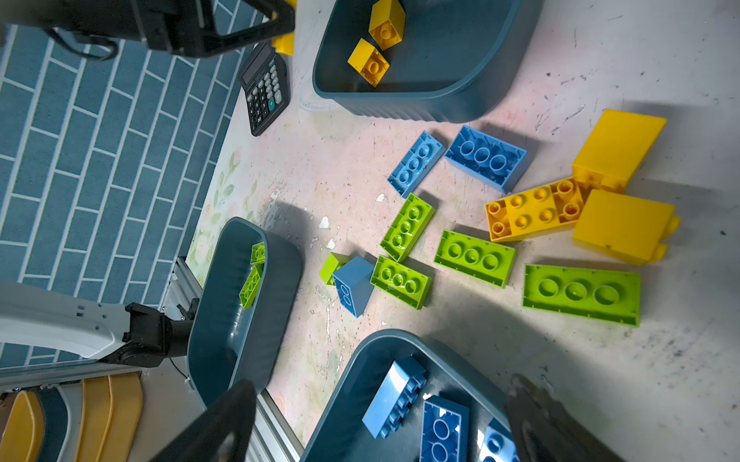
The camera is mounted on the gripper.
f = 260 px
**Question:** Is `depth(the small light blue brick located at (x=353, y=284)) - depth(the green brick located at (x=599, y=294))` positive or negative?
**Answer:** positive

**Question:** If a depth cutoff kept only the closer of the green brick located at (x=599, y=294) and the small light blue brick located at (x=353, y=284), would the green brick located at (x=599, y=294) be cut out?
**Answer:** no

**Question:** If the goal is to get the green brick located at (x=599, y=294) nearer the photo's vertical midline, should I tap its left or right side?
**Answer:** right

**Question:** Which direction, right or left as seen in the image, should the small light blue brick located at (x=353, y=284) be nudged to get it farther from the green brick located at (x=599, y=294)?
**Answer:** left

